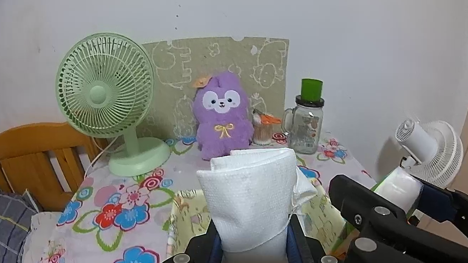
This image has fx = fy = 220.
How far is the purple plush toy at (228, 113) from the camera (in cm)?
52.0
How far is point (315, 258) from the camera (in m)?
0.07
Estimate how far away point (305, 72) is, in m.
0.58
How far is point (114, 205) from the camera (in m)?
0.37
